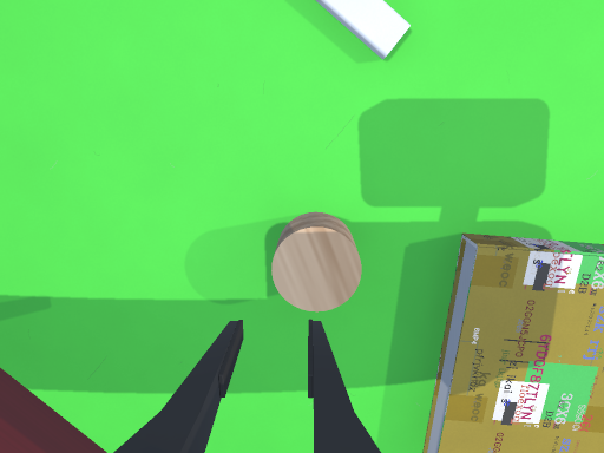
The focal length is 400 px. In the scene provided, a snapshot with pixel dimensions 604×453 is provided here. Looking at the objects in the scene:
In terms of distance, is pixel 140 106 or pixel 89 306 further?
pixel 89 306

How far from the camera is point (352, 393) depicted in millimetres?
197

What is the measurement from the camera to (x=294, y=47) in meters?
0.159

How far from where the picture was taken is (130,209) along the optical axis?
17.7 cm

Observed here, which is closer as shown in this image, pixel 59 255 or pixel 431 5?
pixel 431 5

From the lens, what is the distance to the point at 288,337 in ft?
0.626

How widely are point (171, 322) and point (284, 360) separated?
58 millimetres

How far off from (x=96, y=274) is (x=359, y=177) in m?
0.129

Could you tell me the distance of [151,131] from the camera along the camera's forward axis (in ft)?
0.554

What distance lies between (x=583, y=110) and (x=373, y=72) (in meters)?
0.087

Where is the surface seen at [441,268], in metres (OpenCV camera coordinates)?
(0.063, 0.019, 0.180)

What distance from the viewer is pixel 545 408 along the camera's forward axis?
6.93 inches

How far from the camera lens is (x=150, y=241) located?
0.181m

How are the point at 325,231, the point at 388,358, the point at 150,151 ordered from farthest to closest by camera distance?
1. the point at 388,358
2. the point at 150,151
3. the point at 325,231

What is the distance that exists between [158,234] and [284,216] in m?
0.058

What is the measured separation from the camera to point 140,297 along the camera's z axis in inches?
7.39

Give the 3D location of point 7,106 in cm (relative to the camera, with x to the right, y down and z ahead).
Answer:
(-12.5, -5.1, 16.8)
